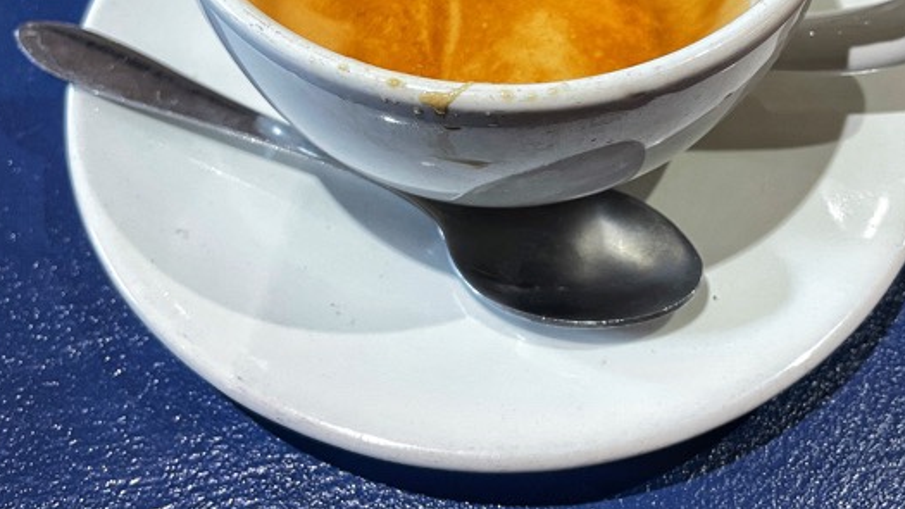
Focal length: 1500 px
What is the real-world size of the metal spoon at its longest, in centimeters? approximately 12.1 cm
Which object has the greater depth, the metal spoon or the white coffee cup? the metal spoon
